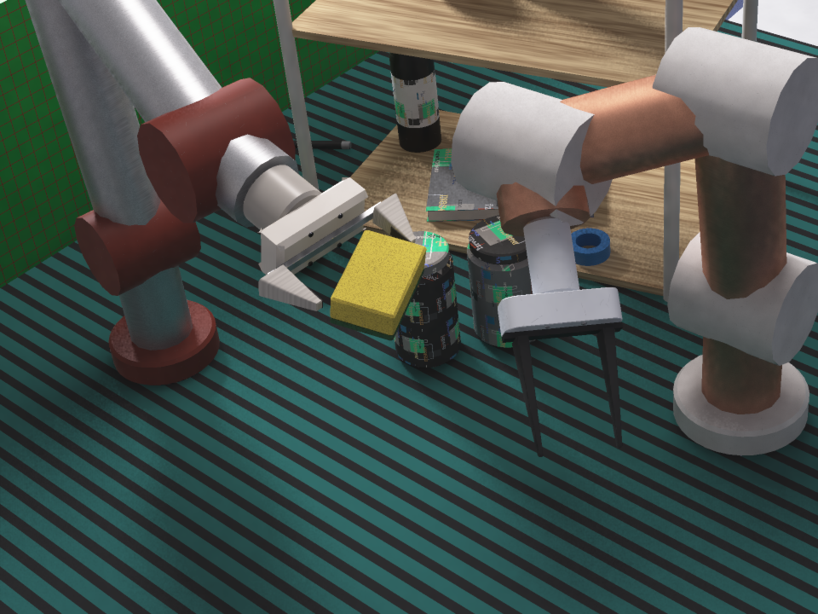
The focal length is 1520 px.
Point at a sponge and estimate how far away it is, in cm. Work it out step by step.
Pixel: (377, 285)
Edges: (345, 270), (411, 300)
Apparent span = sqrt((411 - 345)^2 + (300 - 270)^2) = 72 px
Real span ≈ 6.1 cm
Depth = focal length * real span / apparent span = 1520 * 6.1 / 72 = 128.8 cm
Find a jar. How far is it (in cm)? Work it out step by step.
Pixel: (431, 309)
Edges: (427, 232), (427, 367)
Apparent span = 367 - 232 = 135 px
Real span ≈ 15.8 cm
Depth = focal length * real span / apparent span = 1520 * 15.8 / 135 = 177.9 cm
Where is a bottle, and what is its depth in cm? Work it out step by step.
Pixel: (416, 102)
Edges: (395, 103), (437, 99)
Apparent span = sqrt((437 - 395)^2 + (103 - 99)^2) = 42 px
Real span ≈ 5.8 cm
Depth = focal length * real span / apparent span = 1520 * 5.8 / 42 = 209.9 cm
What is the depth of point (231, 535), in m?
1.592
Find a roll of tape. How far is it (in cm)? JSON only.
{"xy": [590, 240], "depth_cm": 190.5}
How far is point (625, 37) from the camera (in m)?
1.754
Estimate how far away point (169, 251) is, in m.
1.711
